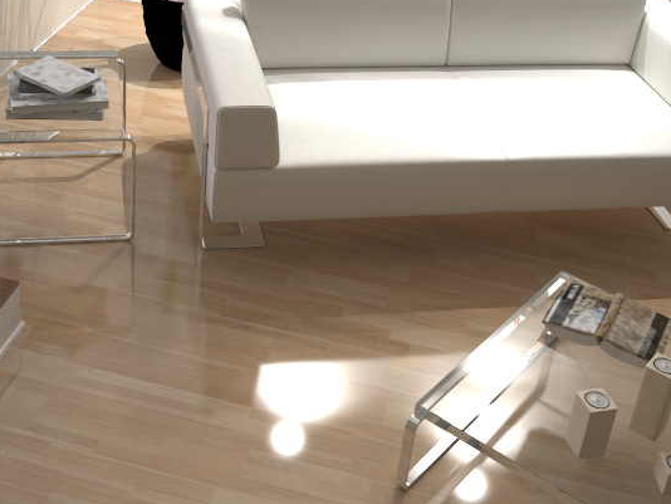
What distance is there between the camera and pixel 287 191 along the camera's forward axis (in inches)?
126

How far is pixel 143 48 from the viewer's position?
4.58 meters

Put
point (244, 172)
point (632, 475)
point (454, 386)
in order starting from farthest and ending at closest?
point (244, 172) > point (454, 386) > point (632, 475)

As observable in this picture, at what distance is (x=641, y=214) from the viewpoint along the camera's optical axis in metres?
3.87

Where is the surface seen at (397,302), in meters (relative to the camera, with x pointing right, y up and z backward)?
(0.18, -0.14, -3.32)

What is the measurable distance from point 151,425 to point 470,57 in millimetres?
1739

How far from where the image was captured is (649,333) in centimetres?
285

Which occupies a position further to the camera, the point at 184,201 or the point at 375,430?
the point at 184,201

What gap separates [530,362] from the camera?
9.09 feet

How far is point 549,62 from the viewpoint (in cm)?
386

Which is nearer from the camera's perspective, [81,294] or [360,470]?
[360,470]

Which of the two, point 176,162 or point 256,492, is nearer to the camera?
point 256,492

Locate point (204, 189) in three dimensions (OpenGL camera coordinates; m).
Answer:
(-0.40, 0.19, -3.31)

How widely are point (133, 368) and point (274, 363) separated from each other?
1.25 feet

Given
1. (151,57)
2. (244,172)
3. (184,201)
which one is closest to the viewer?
(244,172)

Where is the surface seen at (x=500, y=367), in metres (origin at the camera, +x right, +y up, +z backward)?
(0.40, -0.27, -2.74)

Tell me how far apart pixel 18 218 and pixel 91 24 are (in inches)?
60.7

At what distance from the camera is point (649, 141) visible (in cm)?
348

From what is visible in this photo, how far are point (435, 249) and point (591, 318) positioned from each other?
80 cm

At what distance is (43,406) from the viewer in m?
2.81

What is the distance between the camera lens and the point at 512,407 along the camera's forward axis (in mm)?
2630

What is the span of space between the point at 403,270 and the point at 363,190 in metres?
0.33

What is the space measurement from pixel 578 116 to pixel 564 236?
0.41 m
